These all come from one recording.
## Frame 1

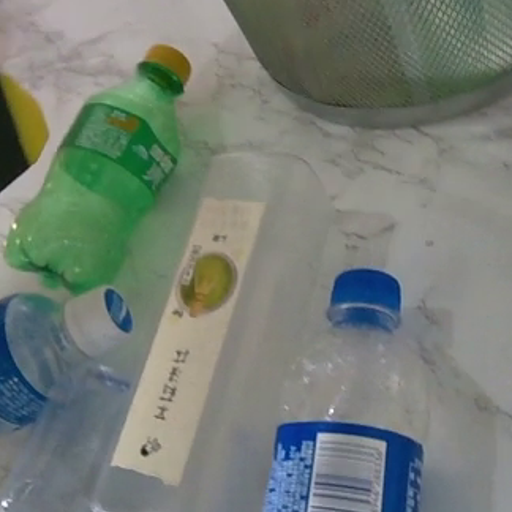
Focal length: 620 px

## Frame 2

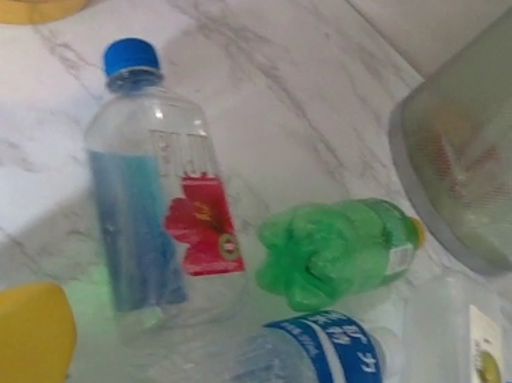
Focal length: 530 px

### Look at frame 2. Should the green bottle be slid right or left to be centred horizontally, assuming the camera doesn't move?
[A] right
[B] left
[B]

